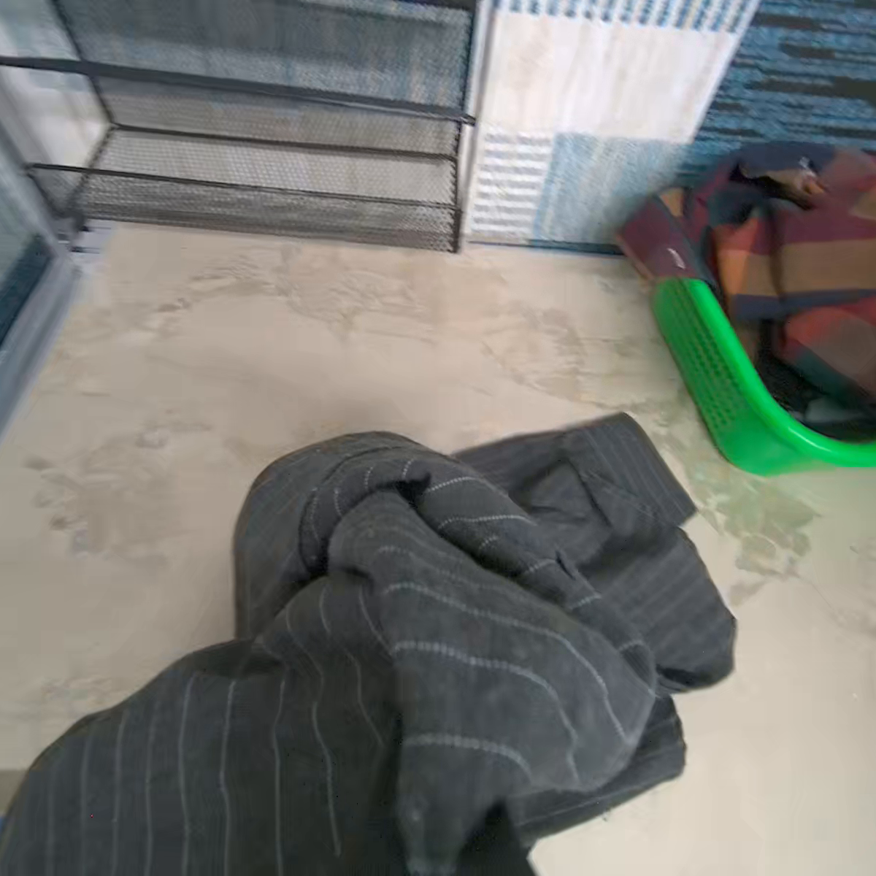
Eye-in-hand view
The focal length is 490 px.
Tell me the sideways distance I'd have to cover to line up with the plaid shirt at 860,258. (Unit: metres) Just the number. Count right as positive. +0.313
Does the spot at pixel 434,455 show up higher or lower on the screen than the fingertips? higher
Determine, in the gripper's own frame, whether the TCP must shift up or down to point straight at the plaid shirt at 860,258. up
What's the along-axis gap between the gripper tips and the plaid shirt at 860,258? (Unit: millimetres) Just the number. 302
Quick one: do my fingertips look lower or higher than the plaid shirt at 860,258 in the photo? lower
